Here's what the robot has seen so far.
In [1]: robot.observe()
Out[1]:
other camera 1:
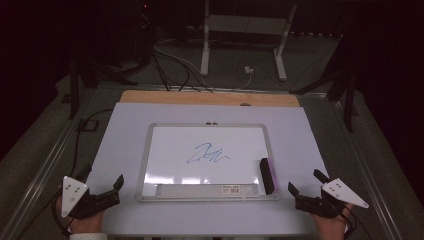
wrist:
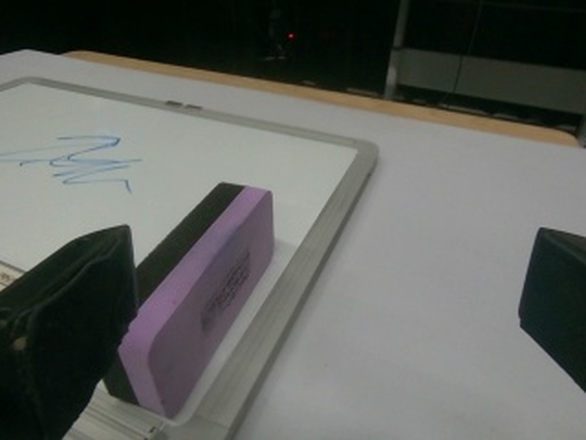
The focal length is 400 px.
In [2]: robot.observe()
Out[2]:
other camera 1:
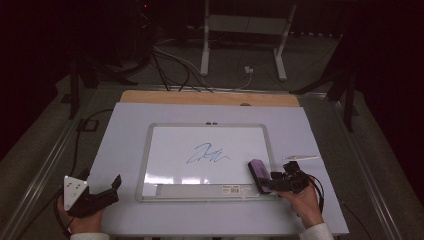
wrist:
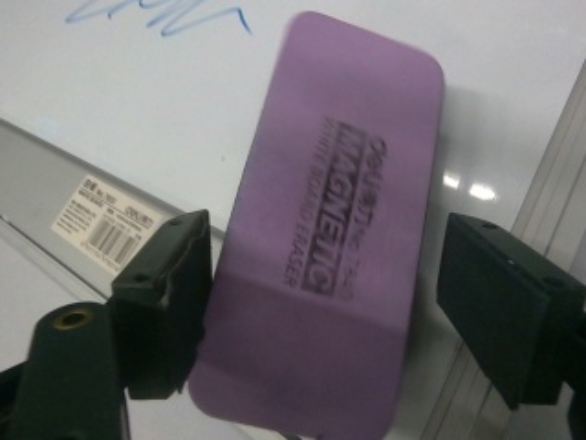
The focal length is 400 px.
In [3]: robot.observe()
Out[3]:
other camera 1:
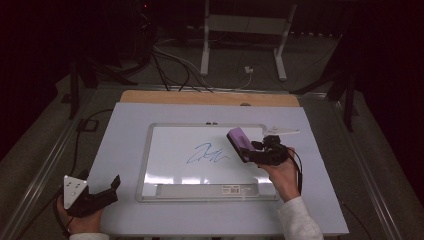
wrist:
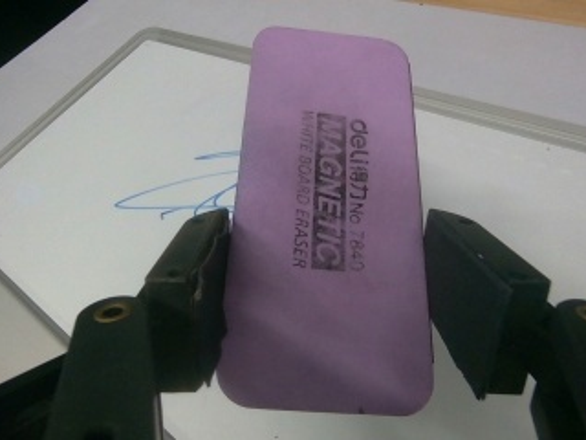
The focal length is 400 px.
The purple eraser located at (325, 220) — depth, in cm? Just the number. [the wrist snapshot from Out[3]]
9.5

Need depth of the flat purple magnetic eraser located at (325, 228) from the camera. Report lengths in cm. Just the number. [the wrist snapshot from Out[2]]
9.3

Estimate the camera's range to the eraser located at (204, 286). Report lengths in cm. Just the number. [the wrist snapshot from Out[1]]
16.4

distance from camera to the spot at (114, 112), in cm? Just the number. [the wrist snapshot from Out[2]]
20.8

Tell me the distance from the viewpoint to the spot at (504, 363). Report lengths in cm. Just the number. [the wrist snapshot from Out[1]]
19.5

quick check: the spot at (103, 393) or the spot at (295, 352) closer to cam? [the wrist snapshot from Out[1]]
spot at (103, 393)

